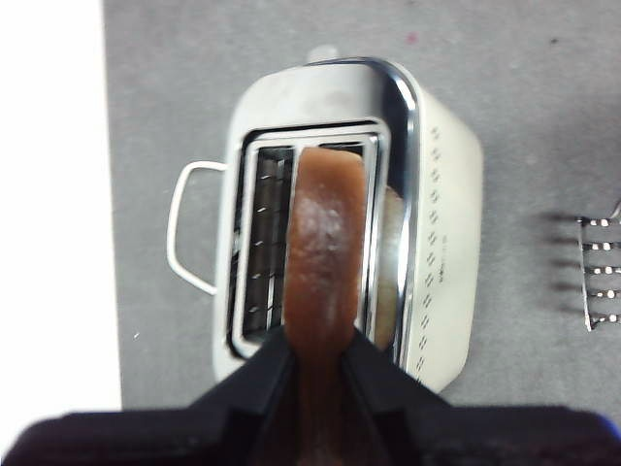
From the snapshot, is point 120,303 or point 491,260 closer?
point 491,260

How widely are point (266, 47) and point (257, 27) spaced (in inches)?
1.29

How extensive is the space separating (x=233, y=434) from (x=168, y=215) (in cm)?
62.4

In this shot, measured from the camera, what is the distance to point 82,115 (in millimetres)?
690

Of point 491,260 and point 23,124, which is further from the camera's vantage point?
point 23,124

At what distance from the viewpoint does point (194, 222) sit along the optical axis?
2.035 ft

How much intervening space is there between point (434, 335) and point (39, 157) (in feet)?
1.967

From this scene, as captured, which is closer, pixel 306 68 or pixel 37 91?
pixel 306 68

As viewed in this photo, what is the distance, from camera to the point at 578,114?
0.370 metres

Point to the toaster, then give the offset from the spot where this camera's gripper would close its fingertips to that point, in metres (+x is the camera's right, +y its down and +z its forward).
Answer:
[441, 252], offset (0.084, -0.016, 0.178)

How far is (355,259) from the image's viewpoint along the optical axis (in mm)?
100

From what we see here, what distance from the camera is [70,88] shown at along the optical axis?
2.221ft

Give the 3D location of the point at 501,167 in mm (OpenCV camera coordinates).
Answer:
(166, -60, 401)

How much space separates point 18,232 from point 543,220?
0.632 m

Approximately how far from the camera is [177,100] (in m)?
0.648

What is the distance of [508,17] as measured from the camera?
40.2 cm

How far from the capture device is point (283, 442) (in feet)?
0.330

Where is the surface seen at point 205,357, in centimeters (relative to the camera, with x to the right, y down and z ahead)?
(-15.3, 16.9, 60.0)
